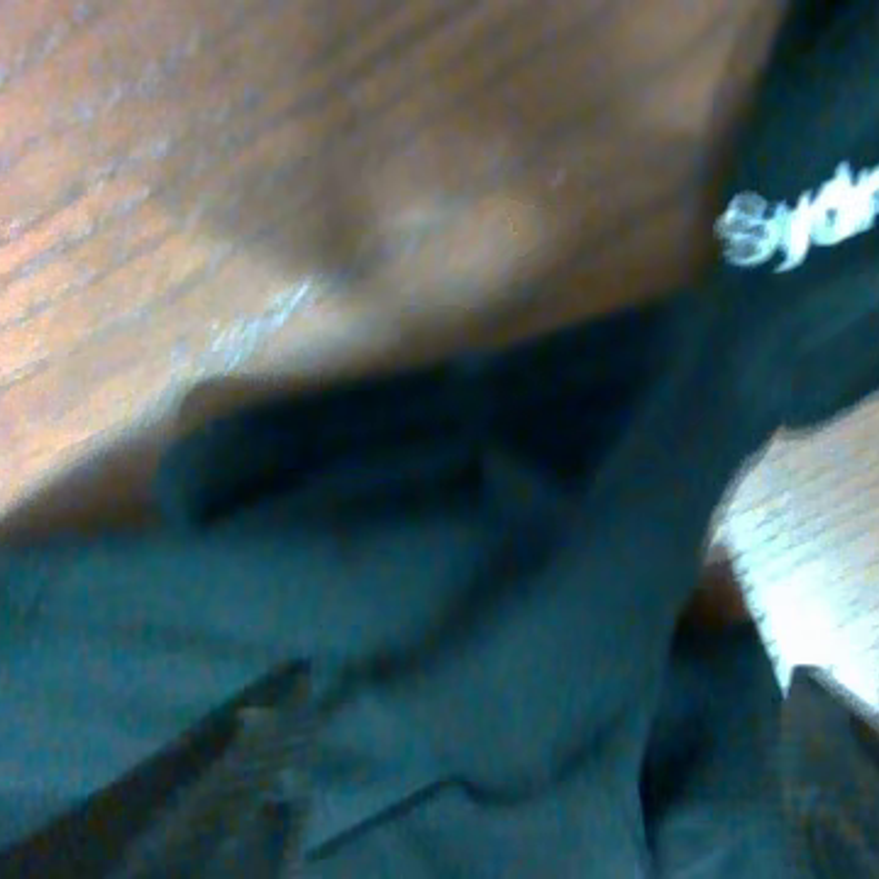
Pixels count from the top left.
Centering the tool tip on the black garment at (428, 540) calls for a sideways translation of 2.1 centimeters to the left.
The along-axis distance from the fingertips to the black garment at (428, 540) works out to 4.6 centimeters.
